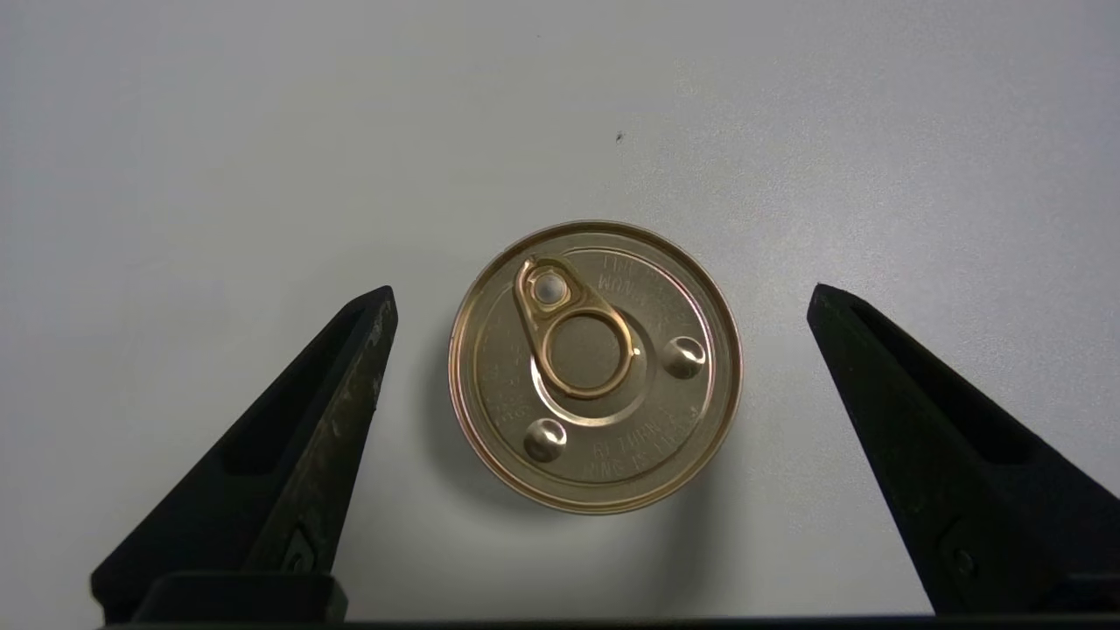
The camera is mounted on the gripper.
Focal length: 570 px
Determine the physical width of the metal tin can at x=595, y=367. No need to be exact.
67 mm.
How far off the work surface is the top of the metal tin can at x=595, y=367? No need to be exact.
35 mm.
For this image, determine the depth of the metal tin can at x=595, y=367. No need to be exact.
130 mm.
